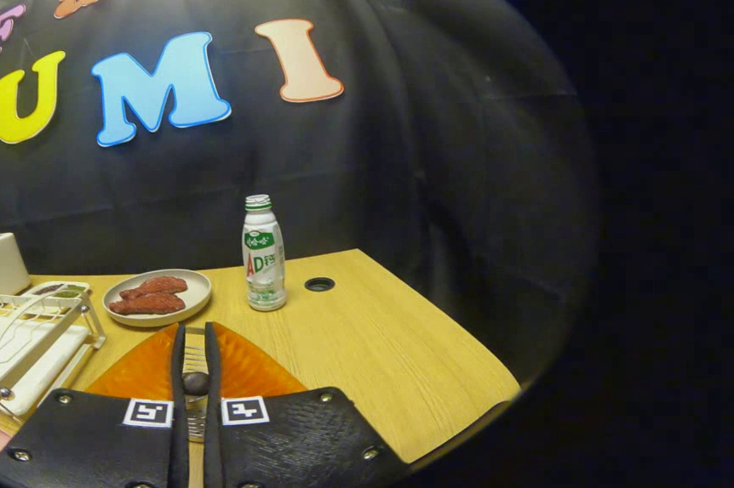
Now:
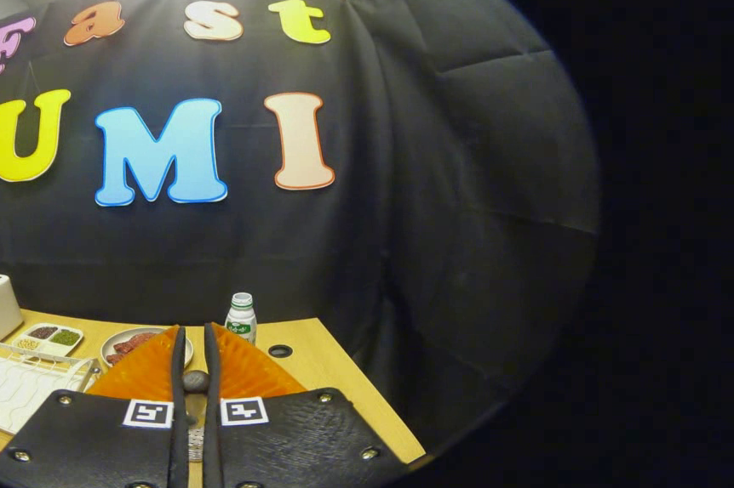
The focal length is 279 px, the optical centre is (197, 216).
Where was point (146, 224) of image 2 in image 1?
[152, 158]
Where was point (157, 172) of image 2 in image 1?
[156, 102]
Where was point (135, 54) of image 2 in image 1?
[122, 12]
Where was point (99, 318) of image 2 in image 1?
[110, 272]
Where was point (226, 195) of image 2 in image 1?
[231, 112]
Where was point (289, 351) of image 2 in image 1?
[330, 284]
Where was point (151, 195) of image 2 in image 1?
[152, 125]
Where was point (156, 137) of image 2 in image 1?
[151, 72]
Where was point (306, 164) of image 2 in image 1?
[310, 77]
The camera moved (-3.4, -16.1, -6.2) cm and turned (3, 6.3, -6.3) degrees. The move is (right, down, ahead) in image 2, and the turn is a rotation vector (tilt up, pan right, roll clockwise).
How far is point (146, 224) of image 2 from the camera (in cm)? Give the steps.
Same point in image 1: (152, 158)
Lens distortion: too large to triangulate
Depth by eye ≈ 70.4 cm
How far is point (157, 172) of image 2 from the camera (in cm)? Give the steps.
Same point in image 1: (156, 102)
Lens distortion: too large to triangulate
Depth by eye ≈ 69.0 cm
